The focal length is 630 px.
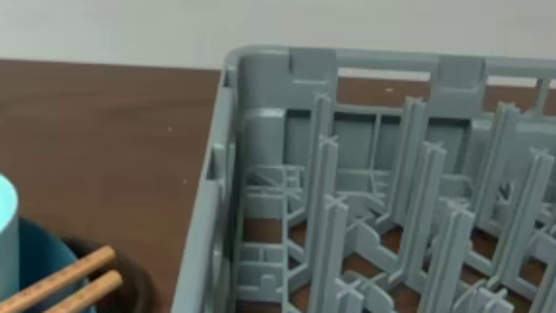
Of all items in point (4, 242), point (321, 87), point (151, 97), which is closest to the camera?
point (4, 242)

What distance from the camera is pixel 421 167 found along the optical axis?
33.3 cm

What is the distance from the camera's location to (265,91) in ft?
1.315

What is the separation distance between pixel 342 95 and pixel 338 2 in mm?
84

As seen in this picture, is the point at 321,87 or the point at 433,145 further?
the point at 321,87

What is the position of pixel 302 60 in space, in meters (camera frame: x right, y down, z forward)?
(0.014, -0.060, 0.393)

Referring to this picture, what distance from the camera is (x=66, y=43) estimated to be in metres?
0.593

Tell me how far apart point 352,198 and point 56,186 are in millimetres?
199

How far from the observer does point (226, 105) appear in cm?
31.6

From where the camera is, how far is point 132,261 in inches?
14.15

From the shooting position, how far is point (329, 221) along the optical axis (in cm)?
27.0

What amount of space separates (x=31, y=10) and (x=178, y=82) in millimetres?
156

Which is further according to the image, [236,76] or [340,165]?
[340,165]

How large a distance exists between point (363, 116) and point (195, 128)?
0.148 m

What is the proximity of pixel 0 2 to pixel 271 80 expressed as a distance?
327 millimetres

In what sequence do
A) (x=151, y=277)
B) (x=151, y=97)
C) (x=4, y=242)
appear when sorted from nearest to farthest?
(x=4, y=242) < (x=151, y=277) < (x=151, y=97)

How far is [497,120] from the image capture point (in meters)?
0.395

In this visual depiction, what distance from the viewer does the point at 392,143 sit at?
0.427 metres

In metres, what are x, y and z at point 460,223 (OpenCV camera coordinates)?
(0.078, 0.029, 0.275)

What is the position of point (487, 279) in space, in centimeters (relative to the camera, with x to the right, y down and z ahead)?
(11.9, 7.0, 36.3)

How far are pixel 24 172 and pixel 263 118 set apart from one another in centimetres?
17.4

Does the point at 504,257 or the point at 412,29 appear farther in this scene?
the point at 412,29

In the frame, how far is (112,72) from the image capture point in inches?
23.05
